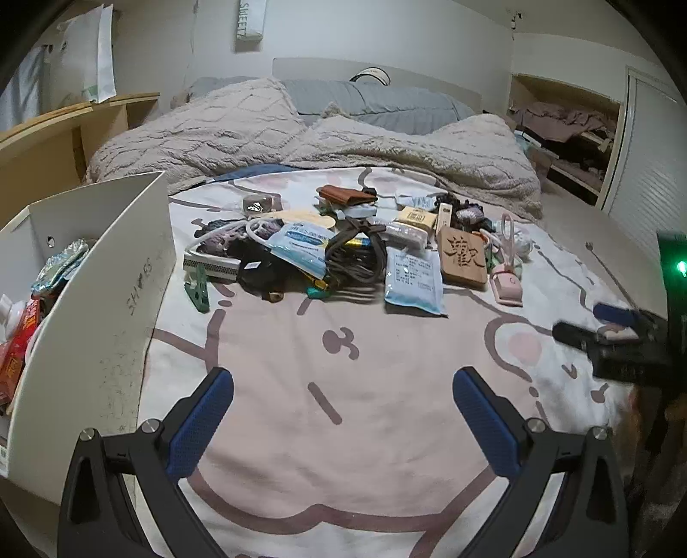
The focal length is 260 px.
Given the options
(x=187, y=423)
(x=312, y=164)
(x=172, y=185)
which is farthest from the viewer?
(x=312, y=164)

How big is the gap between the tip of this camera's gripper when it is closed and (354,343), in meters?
0.088

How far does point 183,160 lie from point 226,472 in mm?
590

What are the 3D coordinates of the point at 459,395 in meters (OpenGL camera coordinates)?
(0.052, -0.045, -0.102)

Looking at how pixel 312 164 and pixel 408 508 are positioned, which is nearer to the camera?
pixel 408 508

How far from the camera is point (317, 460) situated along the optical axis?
0.463ft

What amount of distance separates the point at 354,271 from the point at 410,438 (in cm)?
15.9

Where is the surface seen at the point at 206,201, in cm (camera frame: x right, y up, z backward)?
(-24.8, 17.1, -42.2)

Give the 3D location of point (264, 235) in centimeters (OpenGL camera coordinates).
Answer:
(-8.5, 6.5, -28.2)

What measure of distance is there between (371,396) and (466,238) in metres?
0.241

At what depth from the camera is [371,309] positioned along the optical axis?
25.1cm

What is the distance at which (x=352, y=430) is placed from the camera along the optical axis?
0.160 m

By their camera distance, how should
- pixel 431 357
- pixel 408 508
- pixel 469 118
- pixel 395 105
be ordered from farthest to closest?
pixel 395 105 > pixel 469 118 > pixel 431 357 > pixel 408 508

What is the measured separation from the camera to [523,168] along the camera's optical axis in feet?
1.626

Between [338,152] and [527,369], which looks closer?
[527,369]

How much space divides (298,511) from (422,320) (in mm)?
192

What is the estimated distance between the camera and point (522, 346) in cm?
21.7

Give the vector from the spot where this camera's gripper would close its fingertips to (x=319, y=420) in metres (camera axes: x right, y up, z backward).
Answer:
(-0.014, -0.051, -0.034)

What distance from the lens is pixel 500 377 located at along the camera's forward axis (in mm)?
187

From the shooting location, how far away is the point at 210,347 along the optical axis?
199 millimetres

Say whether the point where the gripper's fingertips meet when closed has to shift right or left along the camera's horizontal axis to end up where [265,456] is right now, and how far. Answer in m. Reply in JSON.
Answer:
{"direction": "left", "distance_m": 0.047}

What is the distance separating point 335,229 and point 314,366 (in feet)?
0.682

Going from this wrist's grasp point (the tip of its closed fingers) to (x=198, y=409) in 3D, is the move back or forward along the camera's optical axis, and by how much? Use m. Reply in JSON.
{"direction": "back", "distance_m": 0.053}

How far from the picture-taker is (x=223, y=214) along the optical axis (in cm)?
38.6

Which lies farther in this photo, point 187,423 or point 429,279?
point 429,279

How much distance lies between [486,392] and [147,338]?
24.9cm

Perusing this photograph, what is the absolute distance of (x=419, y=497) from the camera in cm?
12.0
